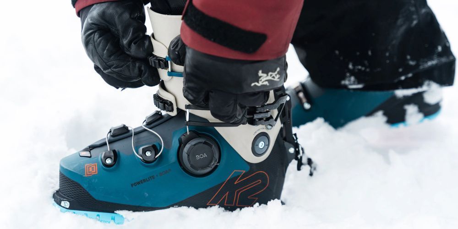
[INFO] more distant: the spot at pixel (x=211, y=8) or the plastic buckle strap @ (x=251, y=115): plastic buckle strap @ (x=251, y=115)
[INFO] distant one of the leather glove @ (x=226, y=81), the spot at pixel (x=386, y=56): spot at pixel (x=386, y=56)
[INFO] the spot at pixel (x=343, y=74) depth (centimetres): 113
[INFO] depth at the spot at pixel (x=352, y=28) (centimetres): 108
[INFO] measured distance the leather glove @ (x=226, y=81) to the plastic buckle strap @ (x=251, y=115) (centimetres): 13
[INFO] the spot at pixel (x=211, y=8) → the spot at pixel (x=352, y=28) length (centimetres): 40
